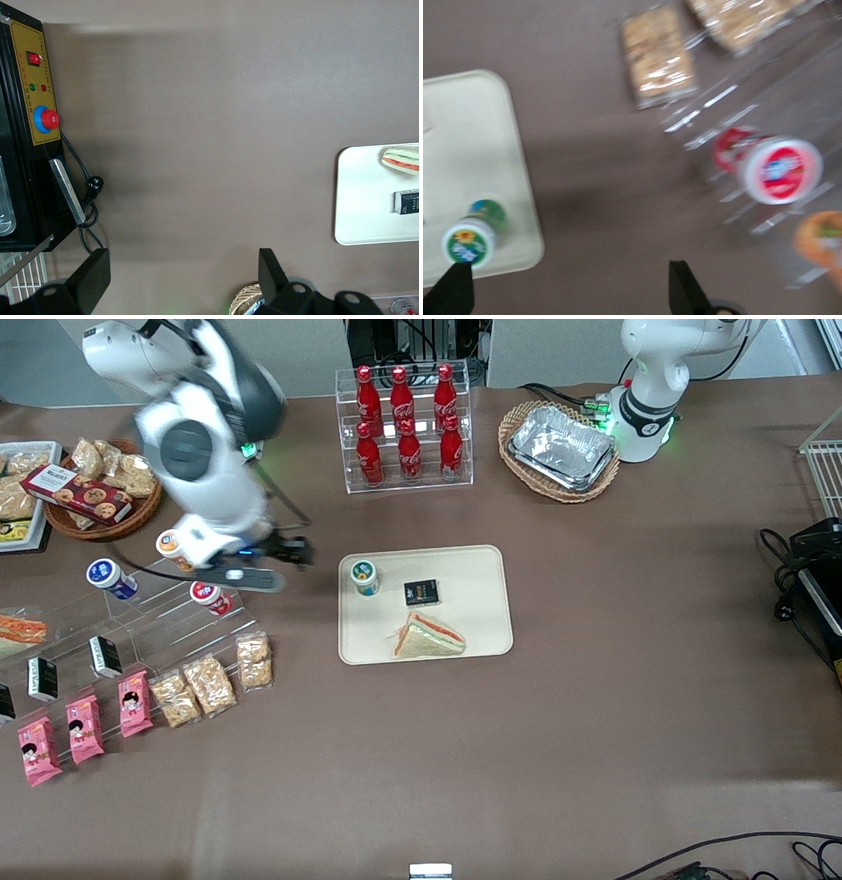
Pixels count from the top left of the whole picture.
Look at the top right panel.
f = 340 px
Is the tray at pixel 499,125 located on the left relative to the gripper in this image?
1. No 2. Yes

2

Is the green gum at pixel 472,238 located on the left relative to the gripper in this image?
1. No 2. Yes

2

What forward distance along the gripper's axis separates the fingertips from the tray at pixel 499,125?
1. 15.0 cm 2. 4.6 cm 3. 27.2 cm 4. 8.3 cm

3

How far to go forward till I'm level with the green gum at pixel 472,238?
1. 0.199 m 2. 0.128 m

1

